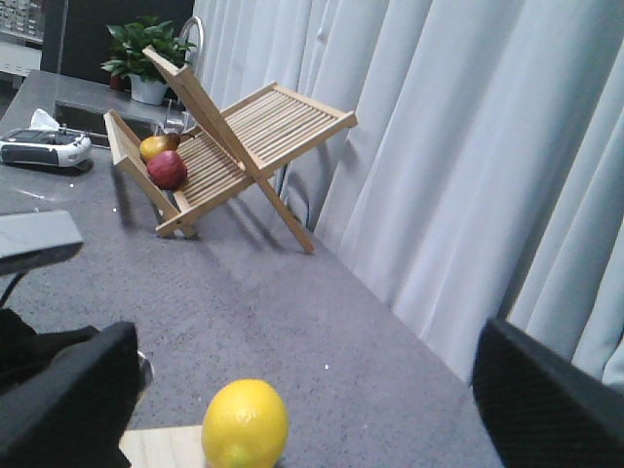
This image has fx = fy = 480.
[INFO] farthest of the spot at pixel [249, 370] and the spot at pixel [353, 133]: The spot at pixel [353, 133].
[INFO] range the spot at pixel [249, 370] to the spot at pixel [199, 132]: 738 millimetres.
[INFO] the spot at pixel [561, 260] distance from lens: 523 millimetres.
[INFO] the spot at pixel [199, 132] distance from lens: 1130 millimetres.
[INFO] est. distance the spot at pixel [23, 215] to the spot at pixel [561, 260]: 502 millimetres.
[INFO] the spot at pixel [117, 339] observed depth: 101 millimetres.
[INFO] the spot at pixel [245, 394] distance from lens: 362 millimetres.
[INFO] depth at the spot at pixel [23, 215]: 247 millimetres.
